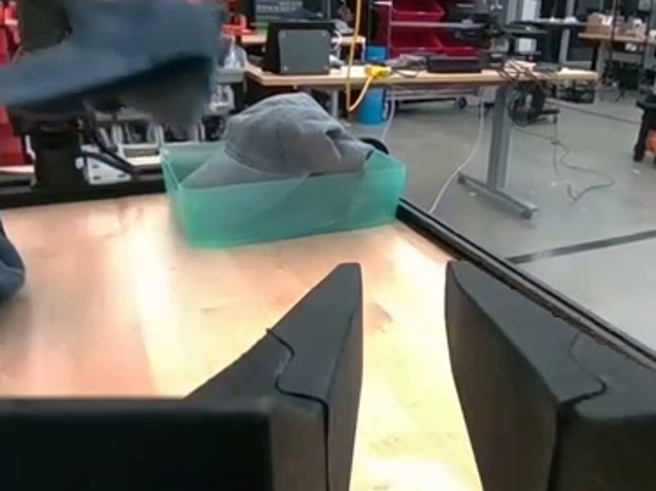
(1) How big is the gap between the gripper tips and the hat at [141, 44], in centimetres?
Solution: 32.2
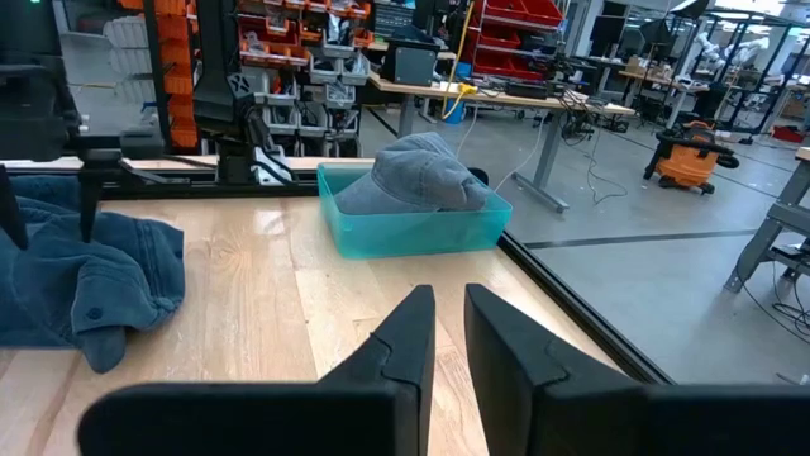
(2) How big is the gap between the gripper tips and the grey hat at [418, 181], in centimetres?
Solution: 41.9
